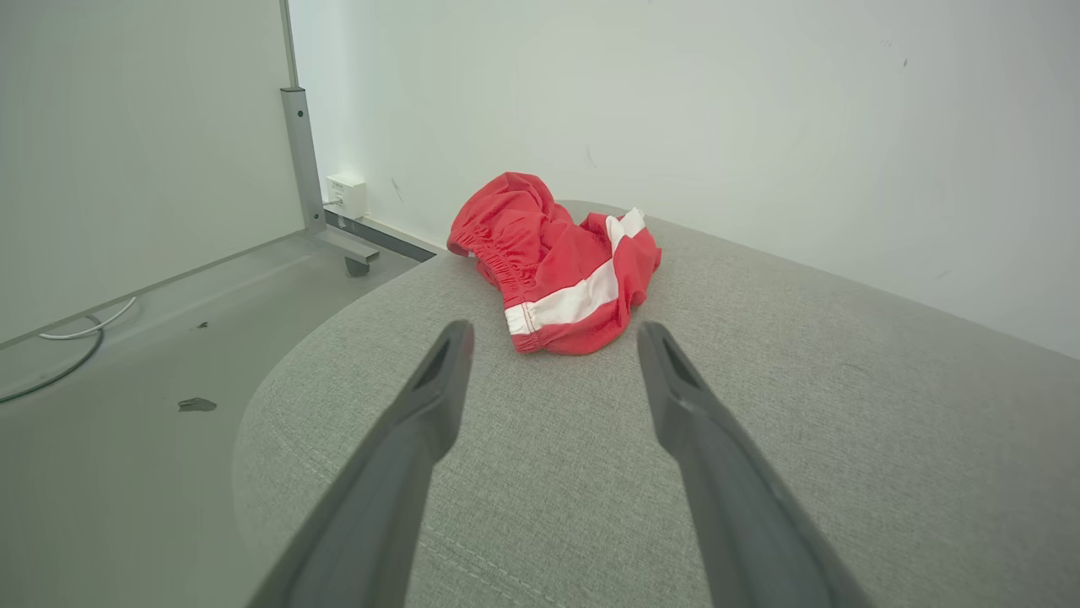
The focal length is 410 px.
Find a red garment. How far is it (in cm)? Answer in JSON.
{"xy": [568, 271], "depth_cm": 30.8}
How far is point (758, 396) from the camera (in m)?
0.27
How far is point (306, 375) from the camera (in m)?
0.27
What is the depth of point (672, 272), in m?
0.40
